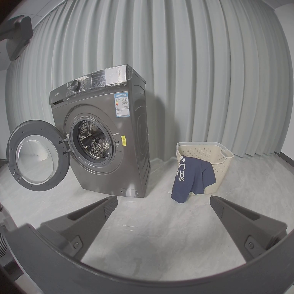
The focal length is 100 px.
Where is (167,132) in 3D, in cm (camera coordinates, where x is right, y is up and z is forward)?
(21.1, 14.8, 101.5)

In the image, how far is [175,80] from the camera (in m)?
0.826

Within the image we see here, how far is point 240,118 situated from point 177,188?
3.555 feet

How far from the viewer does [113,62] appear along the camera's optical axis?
2.658 feet

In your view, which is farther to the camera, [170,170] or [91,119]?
[170,170]

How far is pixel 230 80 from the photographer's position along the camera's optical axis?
68.0cm

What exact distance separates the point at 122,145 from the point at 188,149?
52.1cm

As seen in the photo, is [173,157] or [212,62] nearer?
[212,62]

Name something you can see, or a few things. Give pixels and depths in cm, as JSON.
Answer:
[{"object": "basket", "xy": [214, 153], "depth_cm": 73.8}]

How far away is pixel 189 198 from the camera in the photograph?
26.18 inches

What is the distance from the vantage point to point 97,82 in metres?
0.398

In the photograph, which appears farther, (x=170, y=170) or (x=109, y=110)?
(x=170, y=170)

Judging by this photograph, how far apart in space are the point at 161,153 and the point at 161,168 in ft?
0.594

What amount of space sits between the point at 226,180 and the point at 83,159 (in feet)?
4.043

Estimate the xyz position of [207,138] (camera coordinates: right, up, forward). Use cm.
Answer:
(67.5, 9.3, 98.2)

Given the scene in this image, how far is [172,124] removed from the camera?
1020mm

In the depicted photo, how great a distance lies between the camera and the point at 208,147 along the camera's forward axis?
0.741 m

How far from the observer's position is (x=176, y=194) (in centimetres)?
60.7
